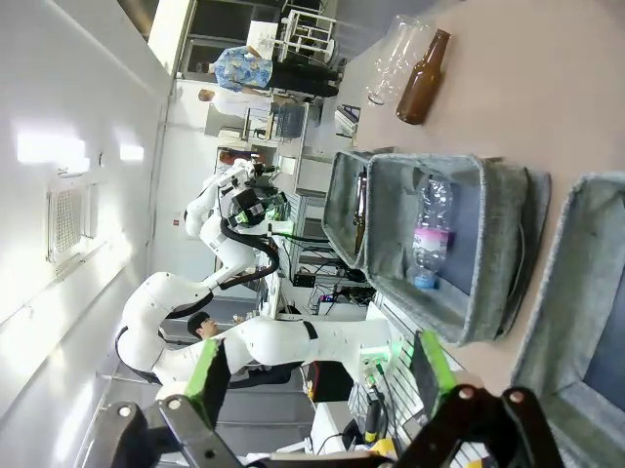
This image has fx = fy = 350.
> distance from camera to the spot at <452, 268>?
50.6 centimeters
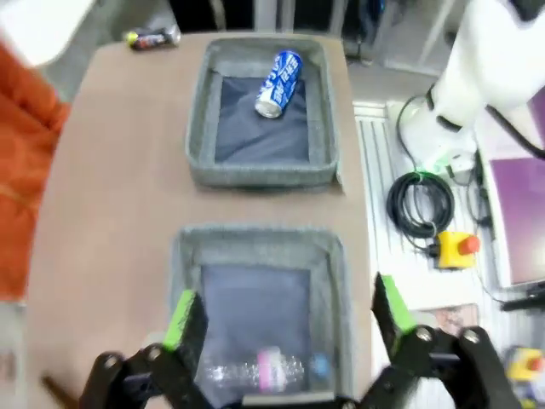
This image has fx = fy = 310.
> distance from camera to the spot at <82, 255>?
44.6 centimeters
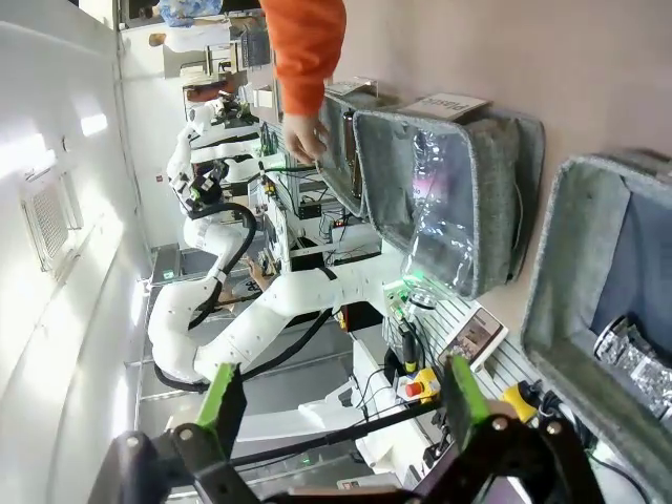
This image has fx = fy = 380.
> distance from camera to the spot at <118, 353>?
323.8 centimeters
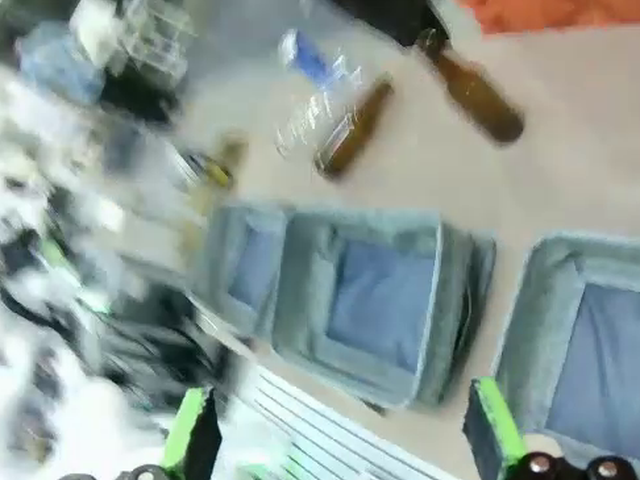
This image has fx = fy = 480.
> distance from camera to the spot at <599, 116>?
48.6 centimeters
